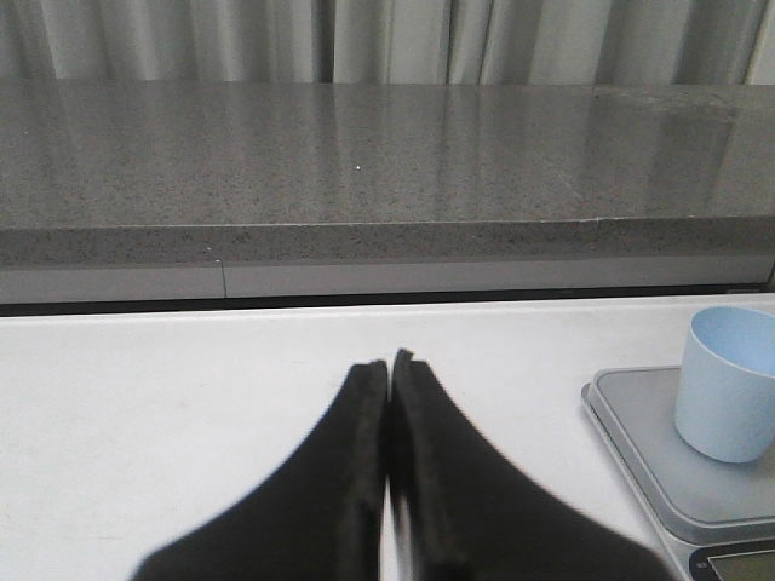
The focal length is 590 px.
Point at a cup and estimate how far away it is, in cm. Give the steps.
Position in the image: (724, 404)
Opposite edges: (724, 306), (724, 461)
Span in pixels = 461 - 306 = 155 px
True span ~ 10.1 cm
Depth = focal length * true span / span in pixels = 590 * 10.1 / 155 = 38.4 cm
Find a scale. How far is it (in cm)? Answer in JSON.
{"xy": [709, 507], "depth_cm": 36.6}
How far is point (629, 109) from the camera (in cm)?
97.6
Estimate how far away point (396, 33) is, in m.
1.08
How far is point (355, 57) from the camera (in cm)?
110.1
